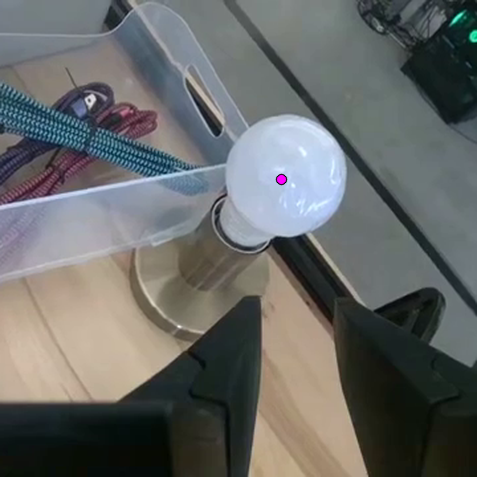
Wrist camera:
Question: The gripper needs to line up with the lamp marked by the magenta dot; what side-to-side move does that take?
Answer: Left: 0.001 meters

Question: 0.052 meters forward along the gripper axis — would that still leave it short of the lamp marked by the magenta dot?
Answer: Yes

